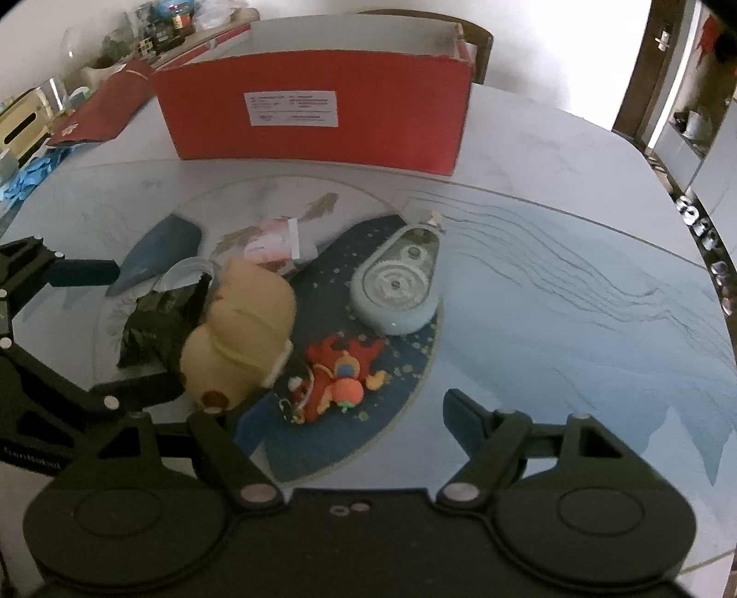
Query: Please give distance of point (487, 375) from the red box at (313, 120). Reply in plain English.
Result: Around 232 millimetres, point to point.
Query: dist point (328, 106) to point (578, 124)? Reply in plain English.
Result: Just about 378 millimetres.
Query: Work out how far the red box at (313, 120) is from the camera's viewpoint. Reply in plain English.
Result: Somewhere near 248 millimetres.
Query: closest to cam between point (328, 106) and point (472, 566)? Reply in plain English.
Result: Point (472, 566).
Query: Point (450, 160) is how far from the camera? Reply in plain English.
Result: 259 millimetres, roughly.
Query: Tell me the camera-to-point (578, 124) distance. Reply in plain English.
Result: 364 millimetres or so.
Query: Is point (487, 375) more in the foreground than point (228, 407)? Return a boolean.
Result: False
